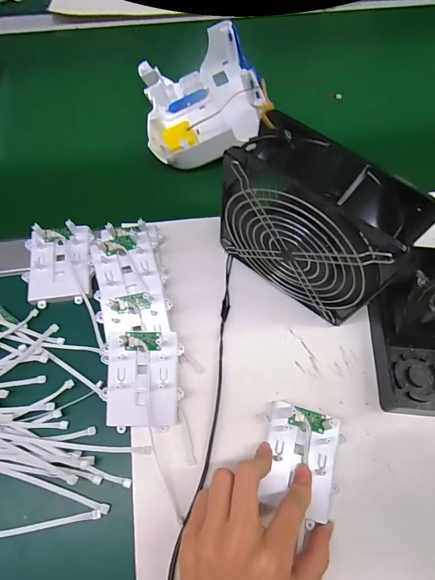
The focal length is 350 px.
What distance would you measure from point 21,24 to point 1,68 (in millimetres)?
84

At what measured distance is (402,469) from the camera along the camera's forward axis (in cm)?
29.7

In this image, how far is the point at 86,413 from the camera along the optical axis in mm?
309

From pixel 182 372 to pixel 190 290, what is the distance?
0.086 m

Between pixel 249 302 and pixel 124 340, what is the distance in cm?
13.3

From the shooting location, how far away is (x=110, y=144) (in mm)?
638

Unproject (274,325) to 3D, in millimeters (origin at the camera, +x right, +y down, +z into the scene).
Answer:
(58, 36, 349)

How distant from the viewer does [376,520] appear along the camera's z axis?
0.285 meters

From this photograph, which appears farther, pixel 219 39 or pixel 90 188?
pixel 90 188

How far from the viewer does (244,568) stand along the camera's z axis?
0.697 feet

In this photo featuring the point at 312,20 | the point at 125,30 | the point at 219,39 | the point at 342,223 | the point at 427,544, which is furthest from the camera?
the point at 312,20

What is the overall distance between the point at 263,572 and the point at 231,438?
106 millimetres

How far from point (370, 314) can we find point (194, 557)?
0.261 m

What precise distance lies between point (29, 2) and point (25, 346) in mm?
584

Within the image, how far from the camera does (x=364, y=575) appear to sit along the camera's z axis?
0.269 m

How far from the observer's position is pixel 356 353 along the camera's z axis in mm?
339

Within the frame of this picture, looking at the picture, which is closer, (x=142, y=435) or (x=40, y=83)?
(x=142, y=435)

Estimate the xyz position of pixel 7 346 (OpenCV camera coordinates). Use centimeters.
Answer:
(-20.0, 5.4, 33.1)

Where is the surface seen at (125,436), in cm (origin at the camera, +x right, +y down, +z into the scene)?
(-8.1, 12.8, 30.4)

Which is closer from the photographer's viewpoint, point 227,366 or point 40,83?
point 227,366

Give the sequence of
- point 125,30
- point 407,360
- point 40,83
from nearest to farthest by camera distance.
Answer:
point 407,360 < point 40,83 < point 125,30

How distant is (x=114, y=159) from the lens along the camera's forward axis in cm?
65.0

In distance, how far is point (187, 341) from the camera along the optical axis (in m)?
0.340
